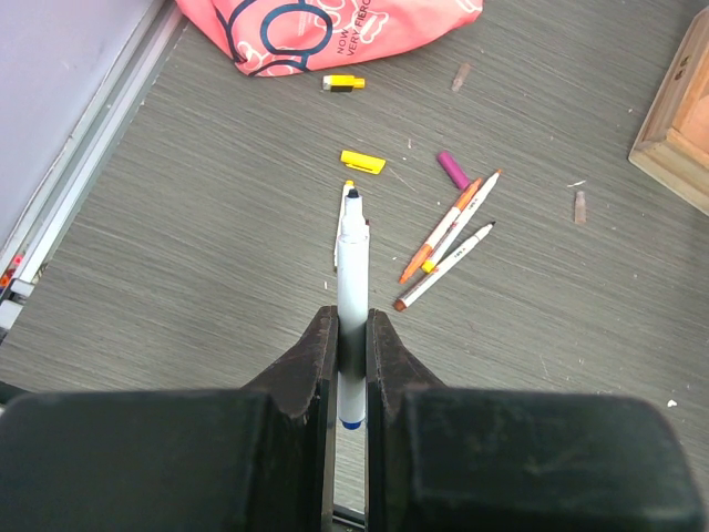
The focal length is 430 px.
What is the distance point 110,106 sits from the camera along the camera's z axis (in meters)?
0.405

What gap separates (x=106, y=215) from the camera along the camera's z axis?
370mm

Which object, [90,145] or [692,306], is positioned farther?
[692,306]

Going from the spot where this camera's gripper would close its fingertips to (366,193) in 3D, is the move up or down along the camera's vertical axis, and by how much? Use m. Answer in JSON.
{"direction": "up", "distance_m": 0.088}

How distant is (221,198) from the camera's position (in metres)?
0.390

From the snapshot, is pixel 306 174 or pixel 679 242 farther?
pixel 679 242

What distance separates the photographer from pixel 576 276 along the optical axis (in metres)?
0.438

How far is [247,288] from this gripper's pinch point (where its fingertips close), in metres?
0.248

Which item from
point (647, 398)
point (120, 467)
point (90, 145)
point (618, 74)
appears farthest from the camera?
point (618, 74)

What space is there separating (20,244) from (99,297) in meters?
0.099

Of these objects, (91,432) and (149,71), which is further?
(149,71)

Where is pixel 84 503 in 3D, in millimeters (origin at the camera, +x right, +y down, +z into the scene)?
(-19, 16, 30)

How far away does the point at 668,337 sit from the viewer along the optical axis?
44.4 centimetres

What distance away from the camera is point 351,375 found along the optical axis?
0.135 metres

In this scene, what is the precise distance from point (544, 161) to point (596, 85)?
0.407 feet

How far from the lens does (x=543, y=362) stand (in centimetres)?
41.4

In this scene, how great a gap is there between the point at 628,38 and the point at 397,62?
296 mm

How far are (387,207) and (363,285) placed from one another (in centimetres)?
29.7

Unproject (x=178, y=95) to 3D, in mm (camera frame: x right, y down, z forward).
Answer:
(-164, -160, 401)

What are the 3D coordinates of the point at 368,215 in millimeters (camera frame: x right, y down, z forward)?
(13, -49, 411)

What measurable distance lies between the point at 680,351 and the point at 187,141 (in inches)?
20.93

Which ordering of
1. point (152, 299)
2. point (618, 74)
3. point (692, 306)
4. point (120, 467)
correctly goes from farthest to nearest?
point (618, 74)
point (692, 306)
point (152, 299)
point (120, 467)

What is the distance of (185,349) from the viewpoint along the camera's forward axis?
36.2cm

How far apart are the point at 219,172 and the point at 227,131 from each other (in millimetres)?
41

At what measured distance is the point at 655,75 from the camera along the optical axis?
507 millimetres

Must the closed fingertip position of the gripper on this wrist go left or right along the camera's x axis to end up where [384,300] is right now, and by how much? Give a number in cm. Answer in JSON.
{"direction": "right", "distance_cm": 3.0}

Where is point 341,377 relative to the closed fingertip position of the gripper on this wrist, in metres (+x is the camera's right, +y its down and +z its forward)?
(-0.002, 0.017, -0.014)
